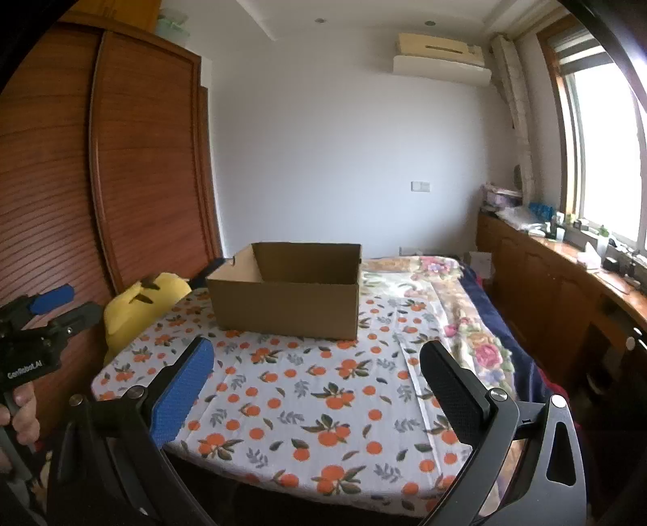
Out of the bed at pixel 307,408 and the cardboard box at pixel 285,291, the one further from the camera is the cardboard box.
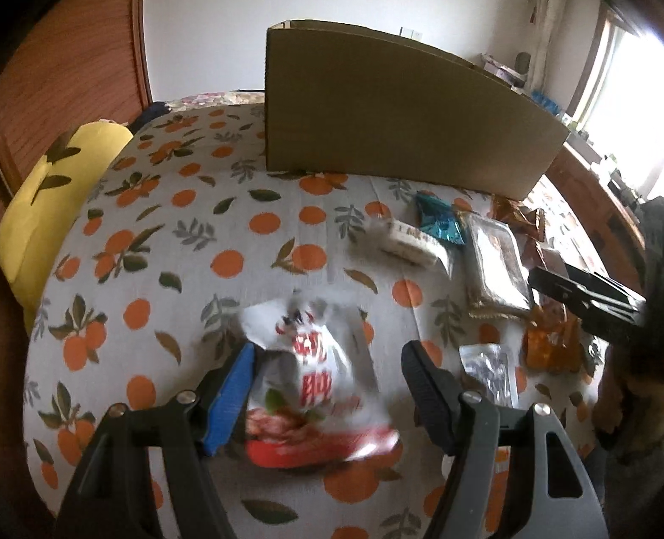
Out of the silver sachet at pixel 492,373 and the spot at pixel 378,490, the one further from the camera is the silver sachet at pixel 492,373.
